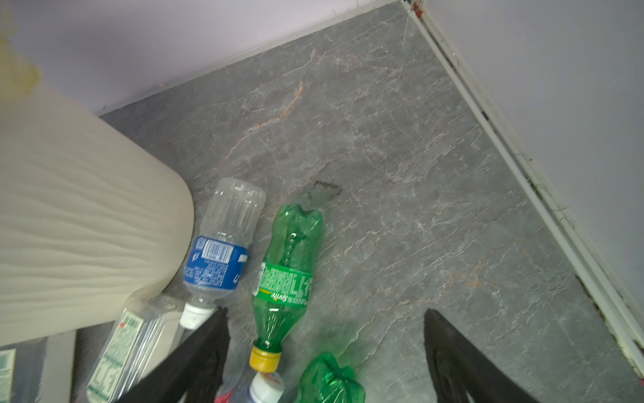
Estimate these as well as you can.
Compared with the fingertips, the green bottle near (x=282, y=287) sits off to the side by 4.1 centimetres left.
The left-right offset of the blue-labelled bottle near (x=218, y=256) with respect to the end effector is 11.7 centimetres left.
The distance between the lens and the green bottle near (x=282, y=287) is 22.7 centimetres.
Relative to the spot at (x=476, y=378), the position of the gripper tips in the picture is higher.
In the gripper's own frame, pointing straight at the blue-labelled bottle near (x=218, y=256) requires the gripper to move down.
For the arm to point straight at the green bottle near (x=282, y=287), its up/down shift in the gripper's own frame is 9.4 centimetres down.
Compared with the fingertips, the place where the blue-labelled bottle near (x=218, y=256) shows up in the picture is higher.
